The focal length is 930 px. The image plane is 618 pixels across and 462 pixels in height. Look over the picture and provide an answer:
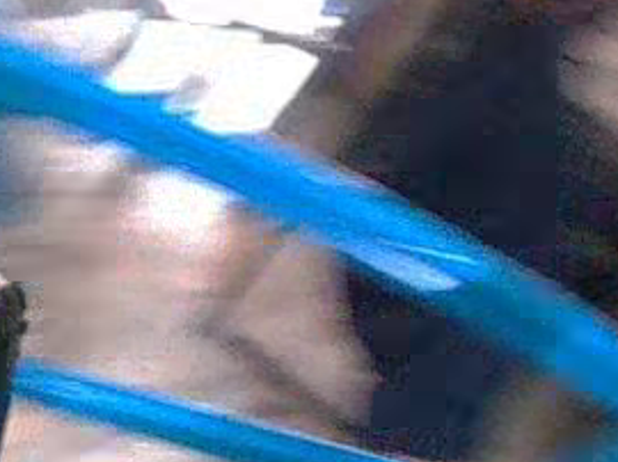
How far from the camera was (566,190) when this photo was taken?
0.847 metres

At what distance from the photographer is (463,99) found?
2.898ft

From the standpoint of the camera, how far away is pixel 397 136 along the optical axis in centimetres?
90.9

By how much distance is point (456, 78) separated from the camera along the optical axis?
0.892m

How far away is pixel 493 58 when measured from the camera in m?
0.883
